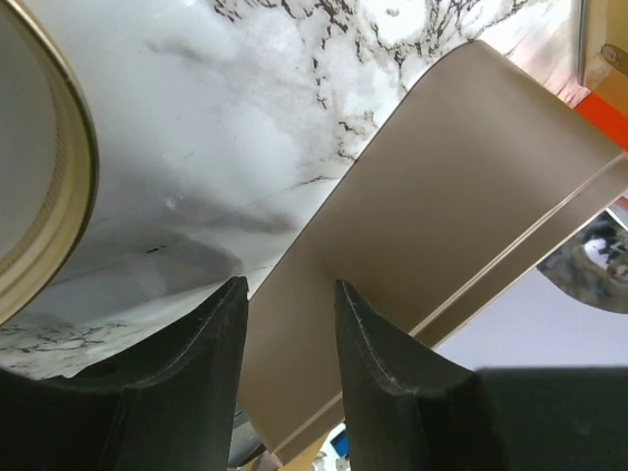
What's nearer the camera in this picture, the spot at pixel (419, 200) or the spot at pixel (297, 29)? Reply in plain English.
The spot at pixel (297, 29).
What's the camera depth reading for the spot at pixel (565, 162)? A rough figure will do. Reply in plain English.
It's 123 millimetres away.
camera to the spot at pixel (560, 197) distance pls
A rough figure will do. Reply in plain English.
Roughly 123 millimetres.
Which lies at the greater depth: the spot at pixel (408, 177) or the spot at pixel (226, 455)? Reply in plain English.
The spot at pixel (408, 177) lies farther out.
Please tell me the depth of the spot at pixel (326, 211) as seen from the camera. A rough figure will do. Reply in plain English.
152 millimetres.
